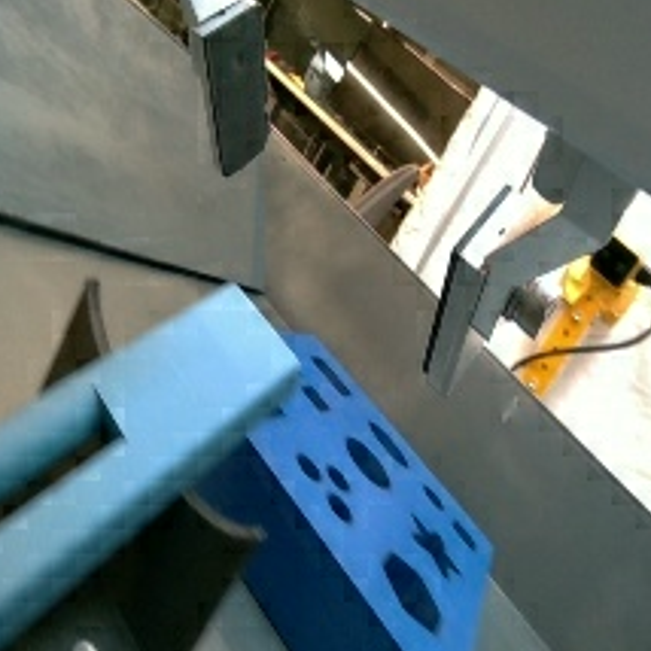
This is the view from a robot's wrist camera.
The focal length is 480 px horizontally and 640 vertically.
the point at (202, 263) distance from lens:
54.2 cm
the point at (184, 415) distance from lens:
18.1 cm
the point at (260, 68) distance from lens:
15.2 cm
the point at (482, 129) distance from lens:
64.4 cm
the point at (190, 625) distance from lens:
18.0 cm
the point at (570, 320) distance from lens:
58.2 cm
